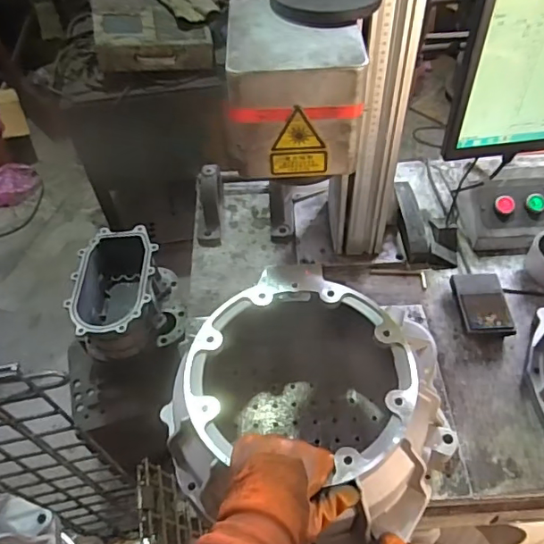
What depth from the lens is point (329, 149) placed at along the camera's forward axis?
1.308 feet

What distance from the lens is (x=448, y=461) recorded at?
61.1 cm

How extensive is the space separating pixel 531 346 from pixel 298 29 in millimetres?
543

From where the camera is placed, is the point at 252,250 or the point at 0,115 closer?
the point at 252,250

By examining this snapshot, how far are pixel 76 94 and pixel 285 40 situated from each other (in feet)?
4.197

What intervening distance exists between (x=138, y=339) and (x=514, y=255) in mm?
741

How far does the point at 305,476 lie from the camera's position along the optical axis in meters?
0.445

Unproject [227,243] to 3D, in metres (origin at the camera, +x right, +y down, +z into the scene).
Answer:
(-0.074, -0.047, 0.858)

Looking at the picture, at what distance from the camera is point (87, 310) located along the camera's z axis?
1.087 m

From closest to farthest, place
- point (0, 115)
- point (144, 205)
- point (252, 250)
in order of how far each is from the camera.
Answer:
point (252, 250) → point (144, 205) → point (0, 115)

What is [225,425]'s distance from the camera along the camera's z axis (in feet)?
2.113

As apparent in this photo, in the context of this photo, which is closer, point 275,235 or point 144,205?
point 275,235

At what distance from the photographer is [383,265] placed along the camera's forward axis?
808mm

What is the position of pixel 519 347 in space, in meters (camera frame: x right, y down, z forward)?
(0.343, 0.104, 0.707)

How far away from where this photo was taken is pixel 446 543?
1.028 m

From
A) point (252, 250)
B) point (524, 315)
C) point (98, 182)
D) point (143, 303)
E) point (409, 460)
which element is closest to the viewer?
point (409, 460)

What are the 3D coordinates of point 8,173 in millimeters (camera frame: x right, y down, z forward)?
(-1061, -396, 2108)

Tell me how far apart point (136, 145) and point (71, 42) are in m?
0.359

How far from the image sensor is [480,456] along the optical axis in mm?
618

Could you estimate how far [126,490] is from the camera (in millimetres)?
893

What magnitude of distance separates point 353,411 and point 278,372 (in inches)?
4.40

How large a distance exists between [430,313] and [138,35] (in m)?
1.124

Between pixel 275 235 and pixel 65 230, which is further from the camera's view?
pixel 65 230
